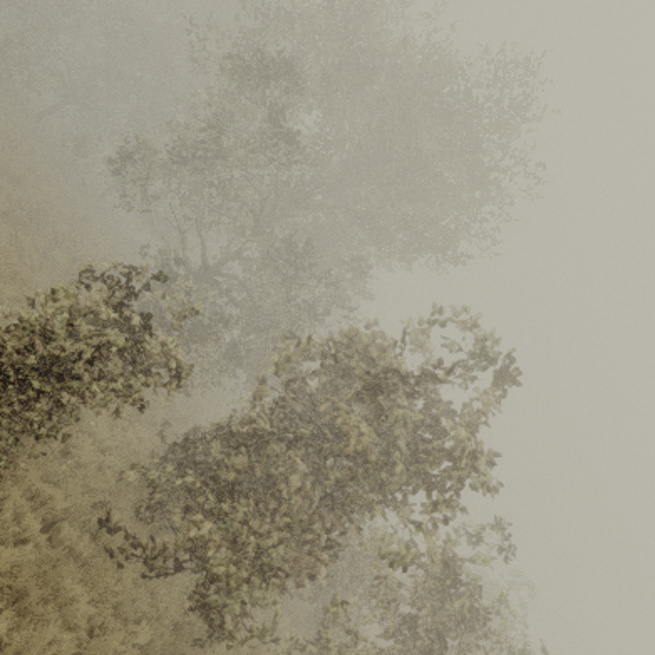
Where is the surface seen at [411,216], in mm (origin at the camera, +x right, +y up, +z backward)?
(2964, 3793, -19662)

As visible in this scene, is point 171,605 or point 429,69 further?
point 429,69

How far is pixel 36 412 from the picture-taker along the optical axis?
21.1ft

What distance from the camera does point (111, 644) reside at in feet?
23.8

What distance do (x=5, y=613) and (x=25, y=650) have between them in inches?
21.9

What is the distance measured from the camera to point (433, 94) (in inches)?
787

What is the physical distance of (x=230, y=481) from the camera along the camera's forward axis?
829 centimetres

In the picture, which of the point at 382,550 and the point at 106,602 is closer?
the point at 106,602

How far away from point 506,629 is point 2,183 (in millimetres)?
19737

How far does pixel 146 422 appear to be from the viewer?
1509 cm

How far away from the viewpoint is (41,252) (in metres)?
18.1

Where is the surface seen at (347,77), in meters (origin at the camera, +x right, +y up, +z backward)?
(0.72, 8.93, -20.78)

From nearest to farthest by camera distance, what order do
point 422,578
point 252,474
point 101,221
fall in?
point 252,474, point 422,578, point 101,221

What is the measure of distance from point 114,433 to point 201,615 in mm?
5475

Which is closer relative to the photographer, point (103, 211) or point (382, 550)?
point (382, 550)

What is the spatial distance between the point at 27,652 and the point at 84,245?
64.1 ft

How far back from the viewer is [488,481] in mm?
7581

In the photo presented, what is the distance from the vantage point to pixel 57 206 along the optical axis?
23781 millimetres

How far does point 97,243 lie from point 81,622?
24031 mm

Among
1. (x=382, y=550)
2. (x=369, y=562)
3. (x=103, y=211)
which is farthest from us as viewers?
(x=103, y=211)

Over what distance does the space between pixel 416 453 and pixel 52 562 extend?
547 centimetres

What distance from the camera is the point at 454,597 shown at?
965cm
